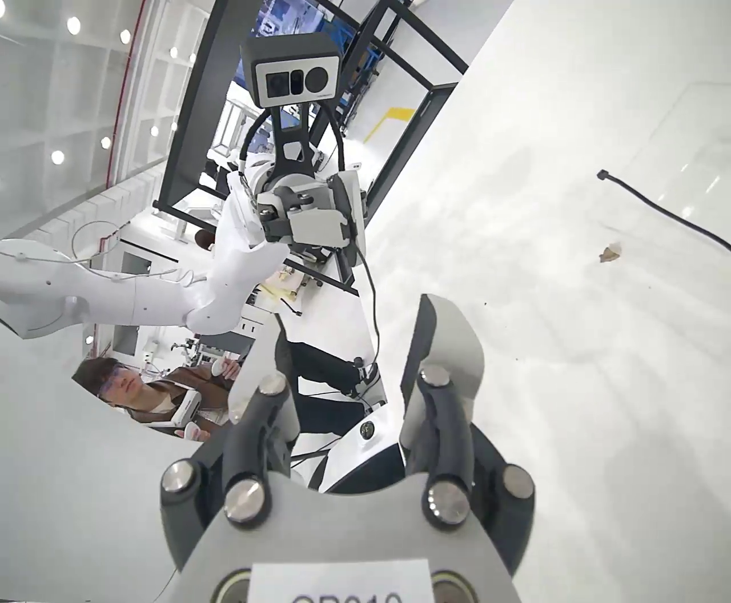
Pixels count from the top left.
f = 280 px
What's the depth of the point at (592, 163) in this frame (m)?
About 0.204 meters.
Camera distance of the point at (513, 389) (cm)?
About 20.2 centimeters.
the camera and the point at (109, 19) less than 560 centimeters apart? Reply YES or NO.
YES.
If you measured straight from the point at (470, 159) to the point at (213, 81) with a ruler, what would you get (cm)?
About 74.4 centimeters.
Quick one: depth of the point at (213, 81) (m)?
About 0.699 meters.
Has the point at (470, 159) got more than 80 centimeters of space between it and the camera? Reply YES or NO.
NO.
